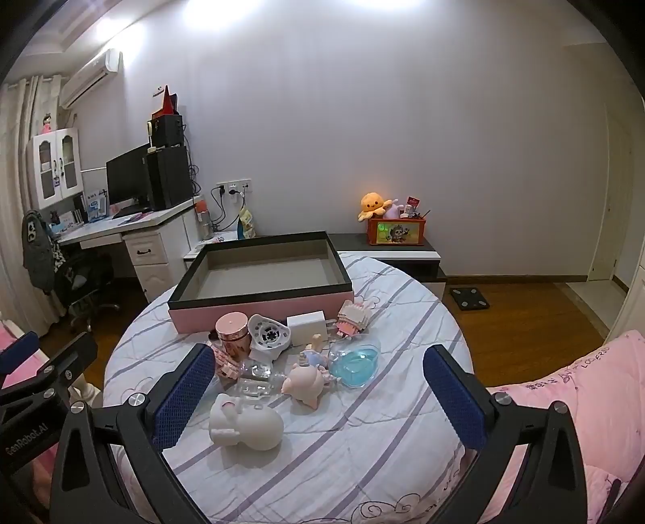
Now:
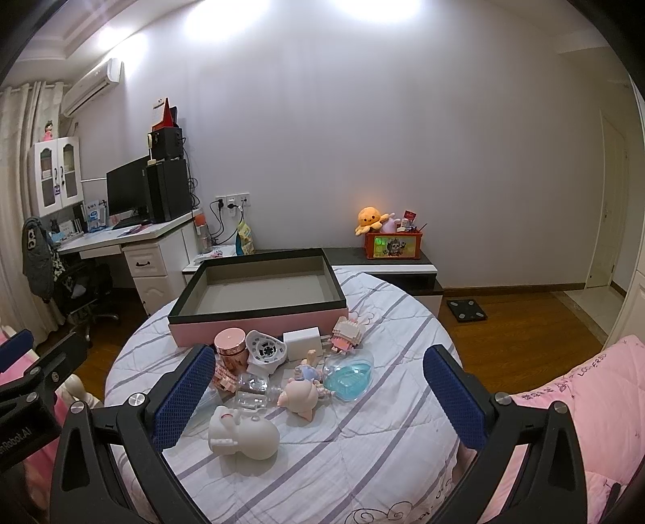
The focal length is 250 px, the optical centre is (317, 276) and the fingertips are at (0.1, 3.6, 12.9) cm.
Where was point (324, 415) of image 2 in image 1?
[329, 403]
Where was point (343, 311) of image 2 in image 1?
[348, 294]
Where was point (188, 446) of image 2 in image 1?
[188, 437]
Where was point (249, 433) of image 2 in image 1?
[251, 422]
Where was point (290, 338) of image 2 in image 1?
[294, 322]
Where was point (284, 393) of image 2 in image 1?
[288, 380]
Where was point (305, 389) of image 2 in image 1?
[310, 376]
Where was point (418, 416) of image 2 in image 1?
[426, 405]
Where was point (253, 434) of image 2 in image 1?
[256, 423]
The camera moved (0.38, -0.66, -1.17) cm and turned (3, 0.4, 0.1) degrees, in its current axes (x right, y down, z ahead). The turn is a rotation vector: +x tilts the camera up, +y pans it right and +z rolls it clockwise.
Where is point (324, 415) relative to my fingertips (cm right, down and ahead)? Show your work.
Same point in image 1: (329, 403)
Lens distortion: too large to triangulate
Depth by eye ≈ 24.8 cm
Right of the camera ≈ 0.7 cm
Down from the camera ≈ 15.5 cm
From the fingertips = (right, down, depth) − fingertips = (0.7, 15.5, 24.8) − (0.1, 3.6, 12.9) = (0.6, 11.9, 11.9) cm
Between the fingers? no
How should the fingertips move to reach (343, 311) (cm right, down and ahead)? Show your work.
Same point in image 1: (348, 294)
Lens distortion: small
With the camera's turn undone = (348, 294) rotated by (-3, -0.4, -0.1) degrees = (346, 307)
Shift in y = 307 − 311 = -4 px, too small to triangulate
Depth by eye ≈ 36.6 cm
Right of the camera = (x − centre x) × depth / focal length = (343 − 317) × 36.6 / 250 = 3.8 cm
Down from the camera = (y − centre y) × depth / focal length = (311 − 276) × 36.6 / 250 = 5.1 cm
From the fingertips = (right, down, depth) − fingertips = (3.8, 5.1, 36.6) − (0.1, 3.6, 12.9) = (3.7, 1.5, 23.7) cm
Between the fingers? no
